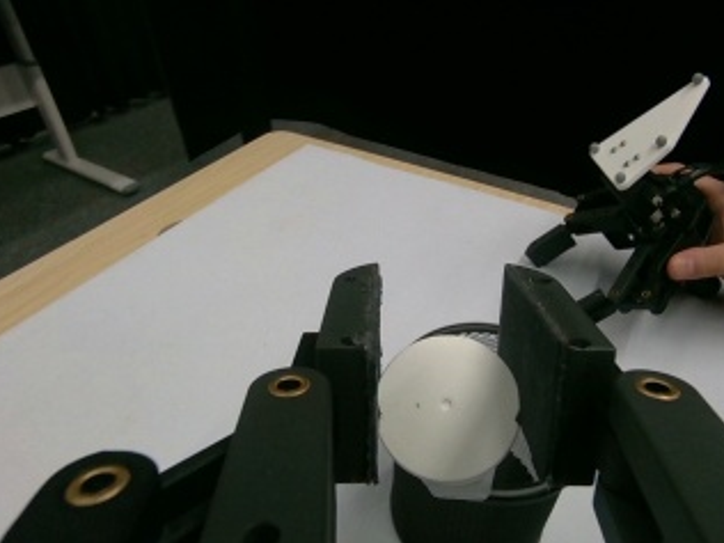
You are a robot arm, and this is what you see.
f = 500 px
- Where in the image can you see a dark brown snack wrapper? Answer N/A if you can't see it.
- N/A
